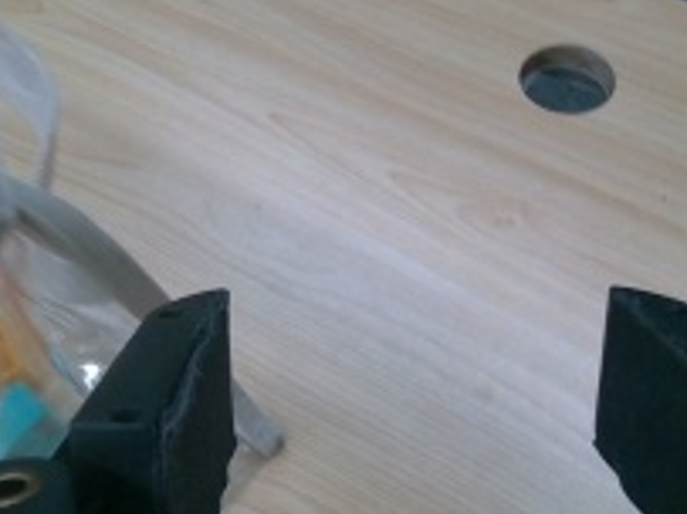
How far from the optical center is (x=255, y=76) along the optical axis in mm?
407

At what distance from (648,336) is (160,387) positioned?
58mm

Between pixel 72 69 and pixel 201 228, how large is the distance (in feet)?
0.460

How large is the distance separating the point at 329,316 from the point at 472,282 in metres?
0.066

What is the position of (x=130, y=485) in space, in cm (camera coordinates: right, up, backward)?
(-2.0, -2.2, -6.9)

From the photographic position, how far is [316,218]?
355 millimetres

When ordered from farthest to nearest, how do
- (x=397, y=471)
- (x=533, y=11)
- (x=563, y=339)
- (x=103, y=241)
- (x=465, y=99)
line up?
(x=533, y=11)
(x=465, y=99)
(x=563, y=339)
(x=397, y=471)
(x=103, y=241)

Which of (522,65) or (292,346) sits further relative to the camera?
(522,65)

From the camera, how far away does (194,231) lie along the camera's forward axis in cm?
35.7

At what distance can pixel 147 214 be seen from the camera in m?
0.365

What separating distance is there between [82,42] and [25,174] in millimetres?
95

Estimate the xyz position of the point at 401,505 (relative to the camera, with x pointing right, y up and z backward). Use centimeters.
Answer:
(2.3, -9.7, -28.2)

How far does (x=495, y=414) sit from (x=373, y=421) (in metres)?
0.050

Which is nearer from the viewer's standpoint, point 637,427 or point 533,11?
point 637,427

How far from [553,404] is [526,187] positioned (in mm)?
110

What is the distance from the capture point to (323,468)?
0.292 metres

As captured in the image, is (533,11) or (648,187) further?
(533,11)

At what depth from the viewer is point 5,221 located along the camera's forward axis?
12.5cm

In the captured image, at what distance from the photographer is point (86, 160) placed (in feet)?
1.265

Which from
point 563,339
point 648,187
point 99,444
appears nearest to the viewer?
point 99,444

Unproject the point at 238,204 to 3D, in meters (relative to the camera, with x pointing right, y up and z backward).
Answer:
(-0.051, 0.025, -0.363)

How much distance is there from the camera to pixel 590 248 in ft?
1.096

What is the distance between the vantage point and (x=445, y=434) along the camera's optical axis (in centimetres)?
29.5
